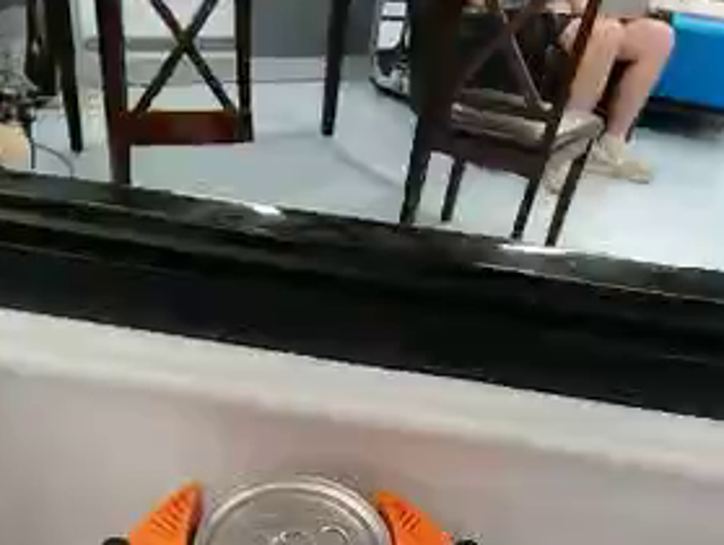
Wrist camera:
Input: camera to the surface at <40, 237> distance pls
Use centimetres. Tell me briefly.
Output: The surface at <40, 237> sits 15.3 cm from the camera.
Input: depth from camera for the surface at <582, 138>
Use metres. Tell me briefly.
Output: In camera coordinates, the surface at <582, 138> has a depth of 1.908 m.
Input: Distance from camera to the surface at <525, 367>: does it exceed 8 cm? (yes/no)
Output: yes
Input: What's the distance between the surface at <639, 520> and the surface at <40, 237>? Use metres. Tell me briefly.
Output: The distance of the surface at <639, 520> from the surface at <40, 237> is about 0.183 m.
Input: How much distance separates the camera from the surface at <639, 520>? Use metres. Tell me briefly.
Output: The surface at <639, 520> is at a depth of 0.179 m.
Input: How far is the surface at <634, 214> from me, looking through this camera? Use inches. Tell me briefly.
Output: The surface at <634, 214> sits 105.3 in from the camera.
